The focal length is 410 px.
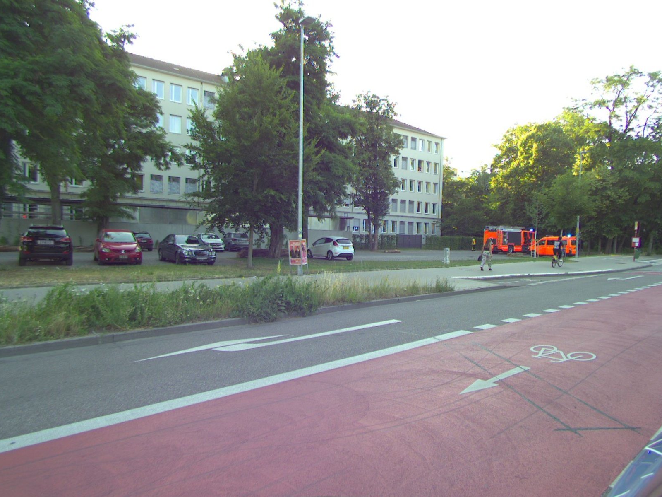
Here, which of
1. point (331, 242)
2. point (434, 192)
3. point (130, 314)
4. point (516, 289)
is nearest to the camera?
point (130, 314)

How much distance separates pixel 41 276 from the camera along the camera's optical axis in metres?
11.9

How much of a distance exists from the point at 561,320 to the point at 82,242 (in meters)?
33.4

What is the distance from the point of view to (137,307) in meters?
7.05

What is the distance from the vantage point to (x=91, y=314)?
269 inches

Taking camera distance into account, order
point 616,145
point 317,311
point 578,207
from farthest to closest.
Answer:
1. point 616,145
2. point 578,207
3. point 317,311

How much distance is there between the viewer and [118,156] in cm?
2913

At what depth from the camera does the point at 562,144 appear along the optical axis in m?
55.6

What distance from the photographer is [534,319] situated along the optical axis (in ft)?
26.9

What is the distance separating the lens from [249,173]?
60.4 feet

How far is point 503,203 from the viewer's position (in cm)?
6628

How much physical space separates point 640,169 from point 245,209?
4591 centimetres

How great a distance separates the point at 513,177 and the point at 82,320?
73.4 meters

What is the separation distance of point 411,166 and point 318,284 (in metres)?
57.2

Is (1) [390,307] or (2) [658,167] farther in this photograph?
(2) [658,167]

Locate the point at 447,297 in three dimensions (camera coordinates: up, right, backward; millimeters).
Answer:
(-1299, 3253, -11490)

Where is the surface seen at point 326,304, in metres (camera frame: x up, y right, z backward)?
(-1.21, -0.11, -9.24)

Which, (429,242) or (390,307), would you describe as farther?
(429,242)

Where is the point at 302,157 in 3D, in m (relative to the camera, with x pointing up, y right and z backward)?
(3.47, -1.12, -16.16)

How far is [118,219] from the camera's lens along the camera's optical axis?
3322 cm

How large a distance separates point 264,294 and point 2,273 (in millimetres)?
9931

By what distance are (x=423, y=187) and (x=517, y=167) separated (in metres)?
13.8
